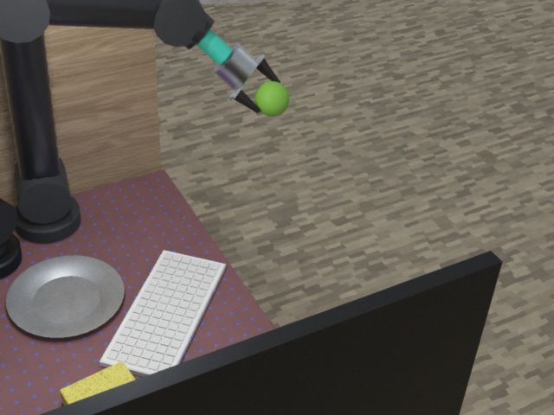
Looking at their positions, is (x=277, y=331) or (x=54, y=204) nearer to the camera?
(x=277, y=331)

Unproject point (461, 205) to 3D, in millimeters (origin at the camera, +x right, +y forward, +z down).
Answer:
(721, 3384, -8)

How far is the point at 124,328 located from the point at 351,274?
159.9cm

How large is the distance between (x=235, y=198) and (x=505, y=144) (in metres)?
1.219

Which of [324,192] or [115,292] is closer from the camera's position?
[115,292]

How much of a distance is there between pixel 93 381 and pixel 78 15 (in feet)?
2.067

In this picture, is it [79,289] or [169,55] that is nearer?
[79,289]

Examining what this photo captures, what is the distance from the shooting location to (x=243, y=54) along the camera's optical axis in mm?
1694

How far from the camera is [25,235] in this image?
68.06 inches

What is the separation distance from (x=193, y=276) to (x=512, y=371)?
146.3cm

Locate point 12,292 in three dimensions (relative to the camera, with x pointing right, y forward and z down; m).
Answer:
(-0.490, 1.608, 0.158)

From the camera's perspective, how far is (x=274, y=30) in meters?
4.424

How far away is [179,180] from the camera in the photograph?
11.259 feet

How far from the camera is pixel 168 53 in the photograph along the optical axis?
165.43 inches

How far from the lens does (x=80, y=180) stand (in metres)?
1.912

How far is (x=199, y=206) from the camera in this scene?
331.3 cm

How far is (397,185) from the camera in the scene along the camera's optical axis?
11.369ft
